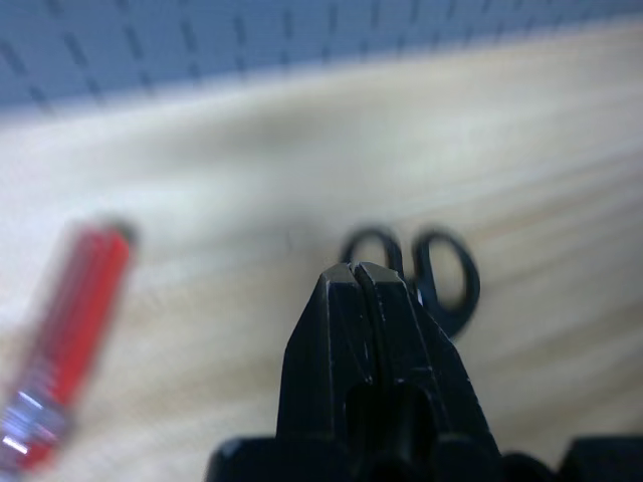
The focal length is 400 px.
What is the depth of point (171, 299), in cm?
16.6
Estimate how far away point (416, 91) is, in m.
0.230
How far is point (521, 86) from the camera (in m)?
0.245
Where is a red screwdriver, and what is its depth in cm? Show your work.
Position in the image: (71, 341)
Edge pixels: (33, 345), (91, 366)
Apparent span = sqrt((91 - 33)^2 + (366 - 345)^2) = 62 px
Physical span: about 2.4 cm
Depth = focal length * physical span / apparent span = 400 * 2.4 / 62 = 15.5 cm
